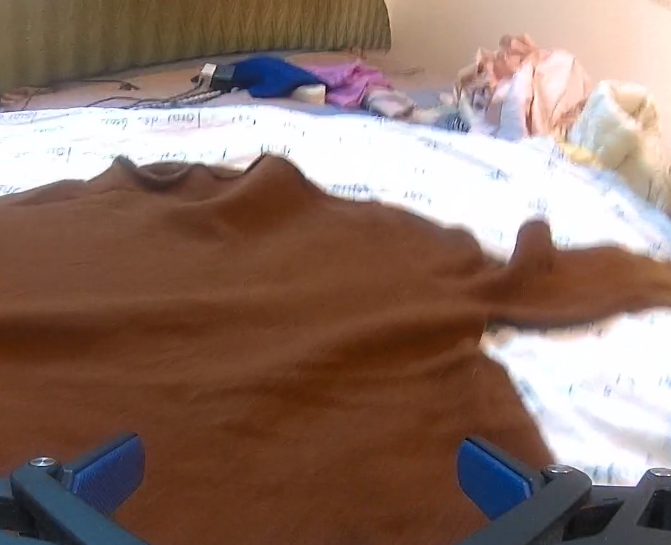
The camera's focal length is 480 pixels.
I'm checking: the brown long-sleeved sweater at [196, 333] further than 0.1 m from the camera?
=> Yep.
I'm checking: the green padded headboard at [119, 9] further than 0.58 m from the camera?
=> Yep.
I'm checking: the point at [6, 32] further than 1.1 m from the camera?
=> Nope.
